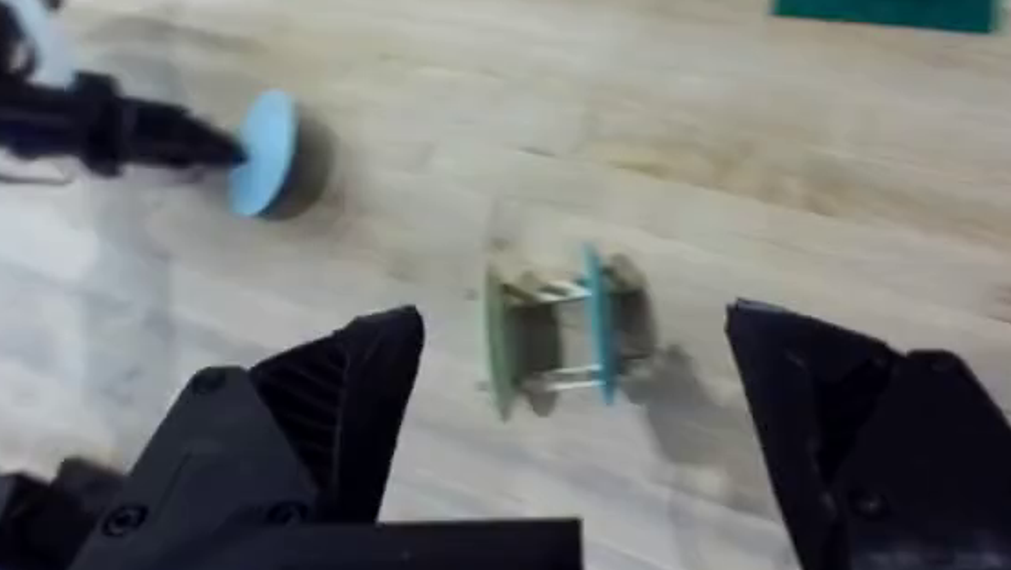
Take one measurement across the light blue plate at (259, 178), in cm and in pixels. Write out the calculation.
Actual size ≈ 11.1 cm
Edges: (249, 215), (280, 92)
Size in pixels = √((280 - 249)² + (215 - 92)²) = 127 px
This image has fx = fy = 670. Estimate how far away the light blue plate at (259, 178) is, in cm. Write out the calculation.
Distance = focal length × actual size / size in pixels = 670 × 11.1 / 127 = 58.6 cm
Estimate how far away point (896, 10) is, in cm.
51.1
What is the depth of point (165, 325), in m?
0.621
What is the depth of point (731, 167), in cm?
52.2
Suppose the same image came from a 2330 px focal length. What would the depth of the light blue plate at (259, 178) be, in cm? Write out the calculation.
Distance = focal length × actual size / size in pixels = 2330 × 11.1 / 127 = 203.6 cm
